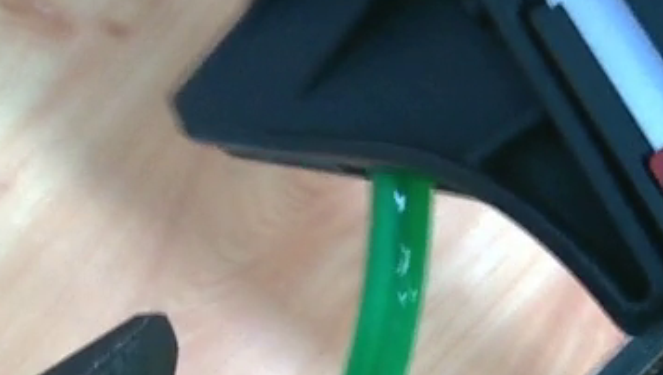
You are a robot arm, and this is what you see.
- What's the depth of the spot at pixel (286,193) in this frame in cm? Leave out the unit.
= 33.8
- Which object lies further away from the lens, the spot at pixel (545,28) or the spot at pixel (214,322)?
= spot at pixel (214,322)
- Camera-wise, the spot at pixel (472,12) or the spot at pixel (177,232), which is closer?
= spot at pixel (472,12)
